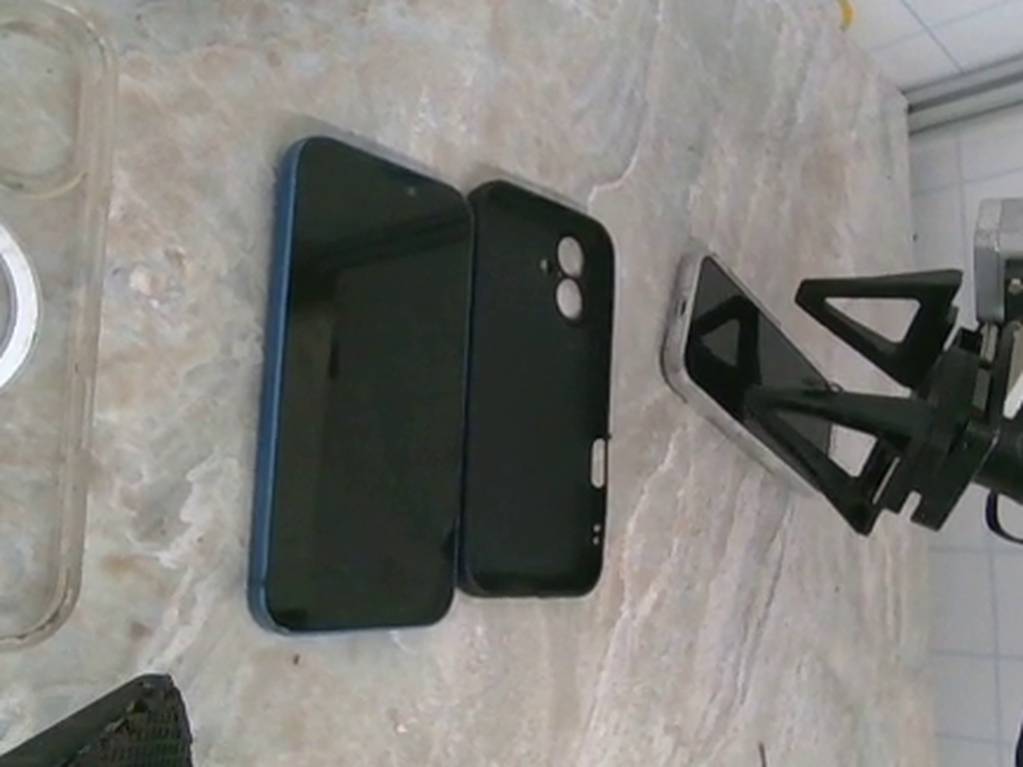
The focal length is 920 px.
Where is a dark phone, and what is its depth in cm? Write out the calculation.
Position in the image: (371, 266)
Edges: (348, 627), (380, 159)
Apparent span = √((380 - 348)² + (627 - 159)²) = 469 px
Actual span ≈ 14.4 cm
Depth = focal length × actual span / apparent span = 920 × 14.4 / 469 = 28.2 cm
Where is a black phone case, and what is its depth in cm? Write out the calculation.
Position in the image: (538, 364)
Edges: (531, 593), (543, 197)
Apparent span = √((543 - 531)² + (593 - 197)²) = 396 px
Actual span ≈ 15.1 cm
Depth = focal length × actual span / apparent span = 920 × 15.1 / 396 = 35.1 cm
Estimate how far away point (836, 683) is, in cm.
53.1
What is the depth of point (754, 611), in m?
0.464
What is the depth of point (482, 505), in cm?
31.8
